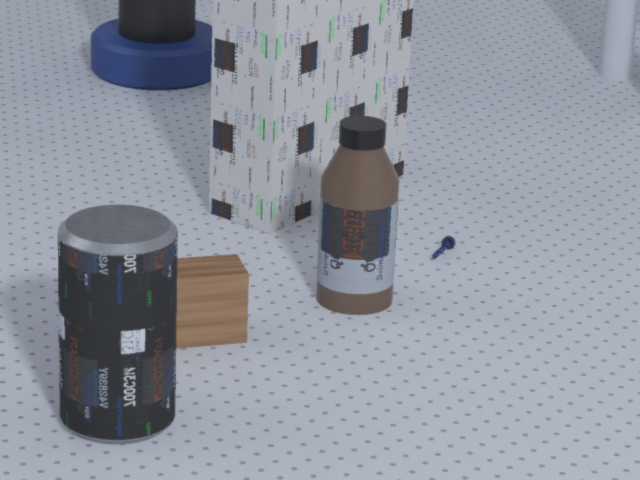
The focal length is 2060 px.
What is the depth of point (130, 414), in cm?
114.4
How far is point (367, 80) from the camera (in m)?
1.495
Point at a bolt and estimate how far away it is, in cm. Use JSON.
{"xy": [445, 244], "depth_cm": 142.8}
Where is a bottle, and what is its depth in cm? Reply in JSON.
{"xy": [358, 221], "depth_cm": 130.3}
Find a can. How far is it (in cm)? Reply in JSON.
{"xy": [117, 323], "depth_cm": 112.1}
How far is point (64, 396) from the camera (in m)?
1.156
